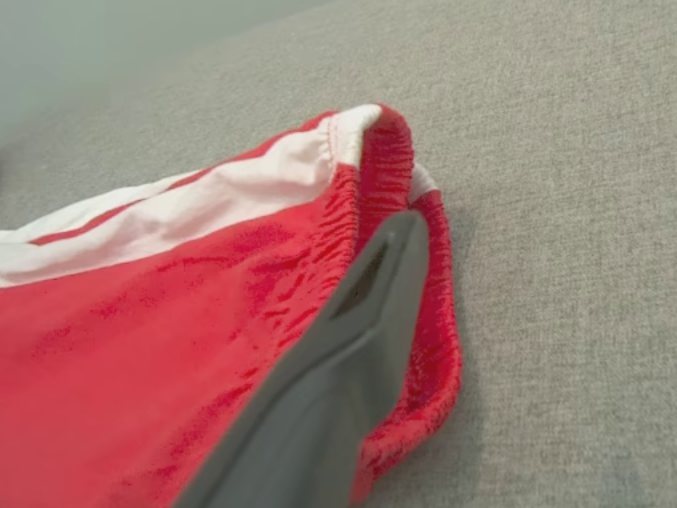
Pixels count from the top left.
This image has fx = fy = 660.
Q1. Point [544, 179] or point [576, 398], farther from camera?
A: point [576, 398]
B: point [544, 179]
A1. B

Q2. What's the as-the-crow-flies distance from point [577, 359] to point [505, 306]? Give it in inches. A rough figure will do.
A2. 1 in.

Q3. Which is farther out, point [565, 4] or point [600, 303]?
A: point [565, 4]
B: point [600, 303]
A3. A

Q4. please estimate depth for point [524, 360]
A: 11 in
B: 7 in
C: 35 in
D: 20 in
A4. B

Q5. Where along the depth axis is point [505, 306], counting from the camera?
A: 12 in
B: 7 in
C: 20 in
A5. B

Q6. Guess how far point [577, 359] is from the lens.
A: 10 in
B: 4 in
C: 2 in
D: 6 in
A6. D

